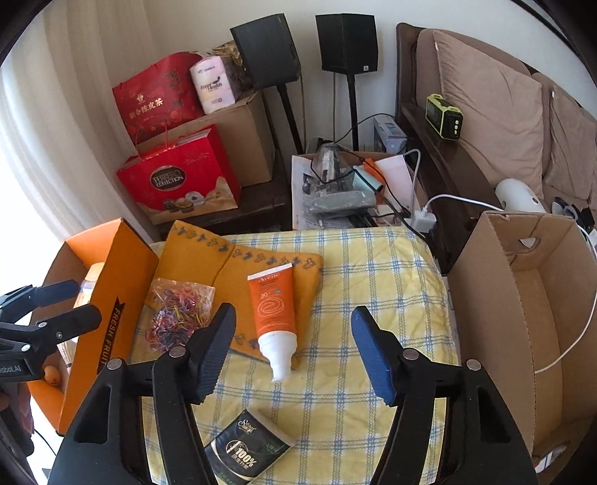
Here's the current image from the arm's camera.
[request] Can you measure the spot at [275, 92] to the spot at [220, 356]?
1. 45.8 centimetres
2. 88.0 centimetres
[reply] 2.
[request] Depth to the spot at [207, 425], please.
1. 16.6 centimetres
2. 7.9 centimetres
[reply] 1.
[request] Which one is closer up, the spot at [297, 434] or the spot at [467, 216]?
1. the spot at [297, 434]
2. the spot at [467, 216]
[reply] 1.
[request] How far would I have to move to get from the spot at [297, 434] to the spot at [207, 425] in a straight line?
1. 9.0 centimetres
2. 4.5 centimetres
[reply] 1.
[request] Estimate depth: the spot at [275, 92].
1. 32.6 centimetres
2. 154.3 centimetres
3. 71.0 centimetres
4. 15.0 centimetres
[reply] 3.
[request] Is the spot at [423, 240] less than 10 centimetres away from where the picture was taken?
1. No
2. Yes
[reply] 1.
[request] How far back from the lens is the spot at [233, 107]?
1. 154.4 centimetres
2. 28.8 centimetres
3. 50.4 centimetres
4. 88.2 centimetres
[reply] 3.
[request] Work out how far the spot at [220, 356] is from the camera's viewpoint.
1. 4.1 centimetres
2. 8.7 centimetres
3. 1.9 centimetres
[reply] 2.
